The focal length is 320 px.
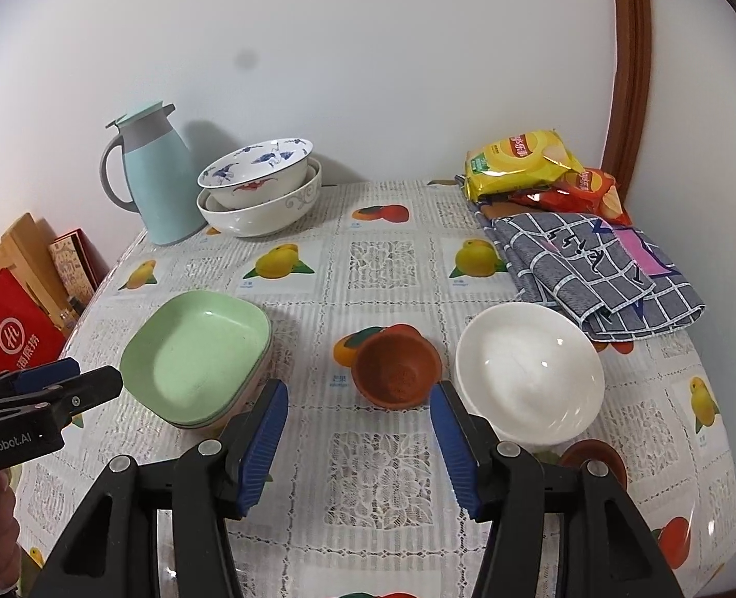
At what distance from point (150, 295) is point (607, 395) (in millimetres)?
562

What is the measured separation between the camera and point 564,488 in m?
0.06

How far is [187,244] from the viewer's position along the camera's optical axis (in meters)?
0.46

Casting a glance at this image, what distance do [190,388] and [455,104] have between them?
55.8 centimetres

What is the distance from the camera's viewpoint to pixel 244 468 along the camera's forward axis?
0.06 meters

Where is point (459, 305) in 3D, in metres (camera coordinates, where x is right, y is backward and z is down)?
(0.095, -0.325, 0.007)

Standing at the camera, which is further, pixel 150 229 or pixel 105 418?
pixel 150 229

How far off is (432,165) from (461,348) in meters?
0.42

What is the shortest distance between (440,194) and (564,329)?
1.103ft

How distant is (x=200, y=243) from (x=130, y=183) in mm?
168

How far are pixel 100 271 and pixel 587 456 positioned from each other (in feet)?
3.50

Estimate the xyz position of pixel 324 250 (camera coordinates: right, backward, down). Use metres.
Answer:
(-0.055, -0.398, -0.061)

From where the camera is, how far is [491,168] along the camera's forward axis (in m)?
0.41

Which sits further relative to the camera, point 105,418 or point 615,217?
point 615,217

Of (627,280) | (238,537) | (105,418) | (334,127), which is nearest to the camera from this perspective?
(238,537)

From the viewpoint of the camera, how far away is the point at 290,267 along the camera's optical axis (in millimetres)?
379

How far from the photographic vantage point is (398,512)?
0.622 ft

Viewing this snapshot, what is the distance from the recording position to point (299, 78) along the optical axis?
423mm

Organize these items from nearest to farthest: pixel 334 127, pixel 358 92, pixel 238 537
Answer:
pixel 238 537 → pixel 358 92 → pixel 334 127

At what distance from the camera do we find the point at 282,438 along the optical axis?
237mm

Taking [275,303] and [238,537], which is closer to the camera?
[238,537]

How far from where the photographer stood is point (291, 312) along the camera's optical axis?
33.4 cm

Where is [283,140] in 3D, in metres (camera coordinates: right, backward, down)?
(-0.140, -0.476, -0.267)
